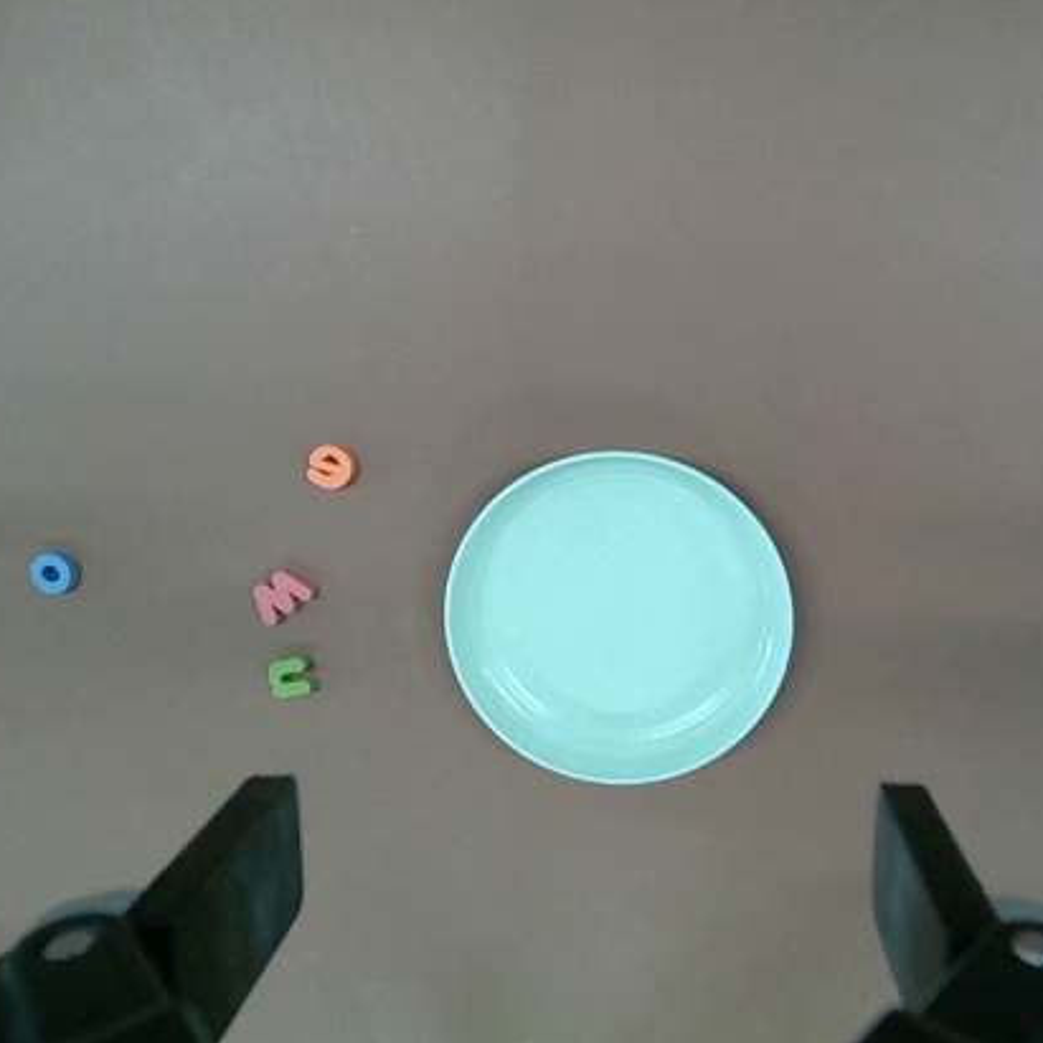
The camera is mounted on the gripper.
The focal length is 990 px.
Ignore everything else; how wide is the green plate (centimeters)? 19.9 centimetres
